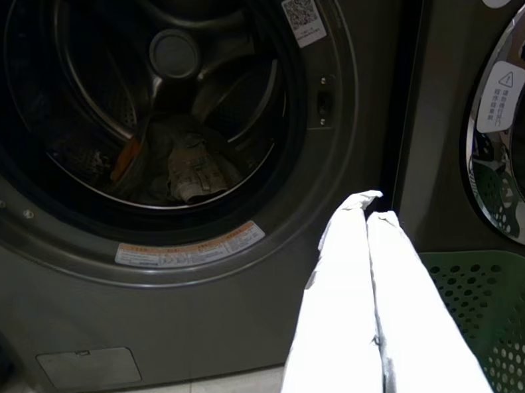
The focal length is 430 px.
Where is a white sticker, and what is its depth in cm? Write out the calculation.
Location: (152, 257)
Opposite edges: (116, 262), (264, 236)
Size in pixels = √((264 - 116)² + (262 - 236)²) = 150 px
Actual size ≈ 24.4 cm
Distance = focal length · actual size / size in pixels = 430 · 24.4 / 150 = 69.9 cm
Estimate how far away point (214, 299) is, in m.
0.761
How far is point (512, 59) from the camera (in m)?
0.566
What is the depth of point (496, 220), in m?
0.737
